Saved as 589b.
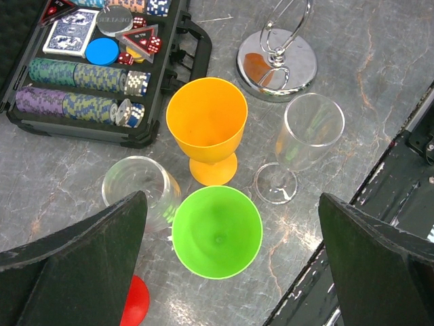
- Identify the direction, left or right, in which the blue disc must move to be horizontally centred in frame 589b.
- Right
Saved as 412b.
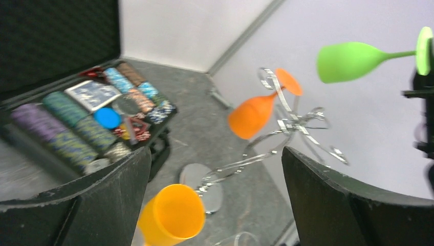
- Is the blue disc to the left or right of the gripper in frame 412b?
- Left
